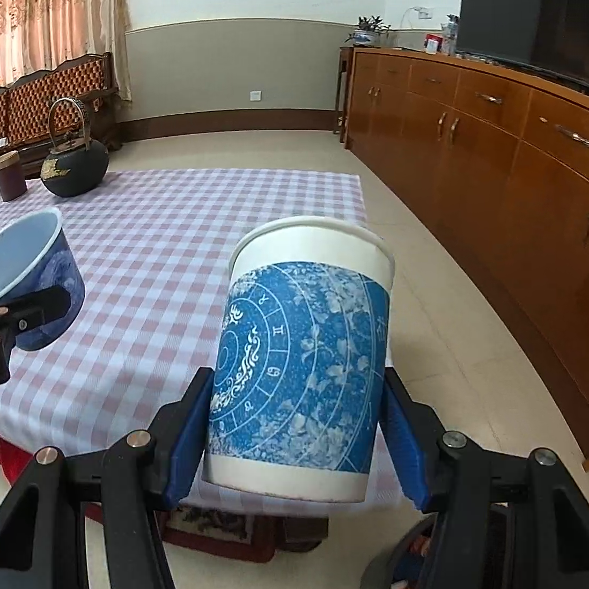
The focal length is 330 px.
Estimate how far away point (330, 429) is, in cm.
8.0
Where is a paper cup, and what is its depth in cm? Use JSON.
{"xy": [301, 360], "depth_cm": 8.5}
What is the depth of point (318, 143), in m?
2.268
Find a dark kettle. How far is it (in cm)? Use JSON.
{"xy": [74, 167], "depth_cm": 46.3}
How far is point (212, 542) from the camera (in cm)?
39.7
